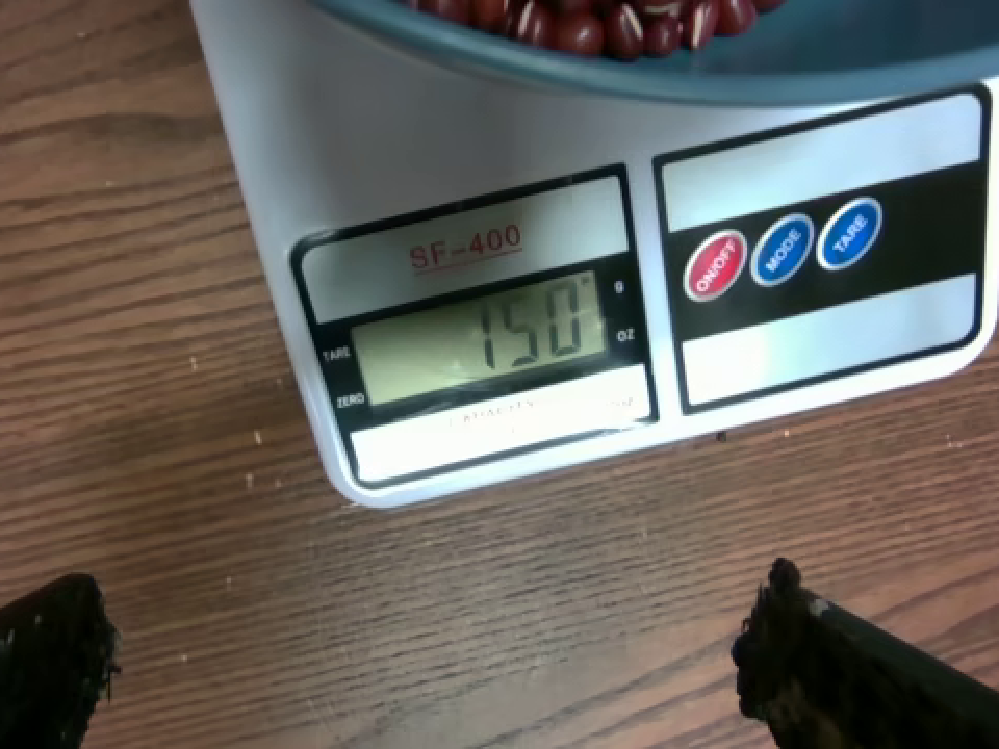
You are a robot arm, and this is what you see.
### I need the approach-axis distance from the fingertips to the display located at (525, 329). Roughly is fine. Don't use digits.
six centimetres

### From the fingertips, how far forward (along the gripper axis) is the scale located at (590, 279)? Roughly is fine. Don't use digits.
six centimetres

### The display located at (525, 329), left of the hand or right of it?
right

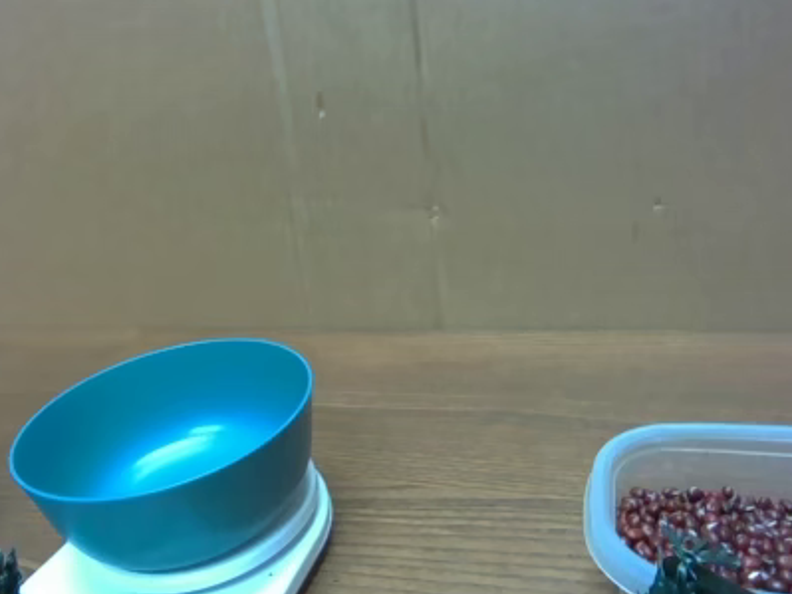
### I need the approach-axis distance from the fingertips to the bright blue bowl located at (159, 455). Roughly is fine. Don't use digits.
twenty-eight centimetres

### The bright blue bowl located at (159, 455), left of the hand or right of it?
left

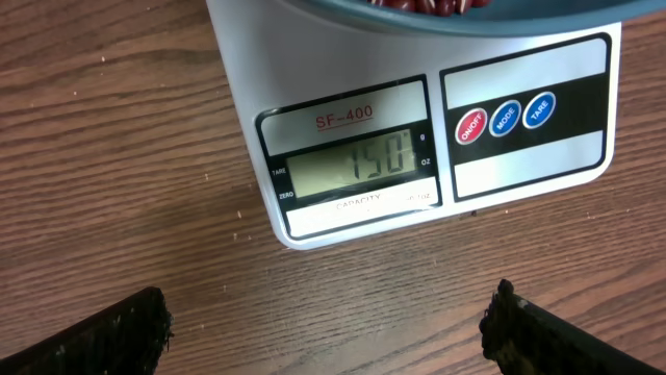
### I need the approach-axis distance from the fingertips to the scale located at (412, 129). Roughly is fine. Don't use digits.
six centimetres

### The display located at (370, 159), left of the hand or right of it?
right

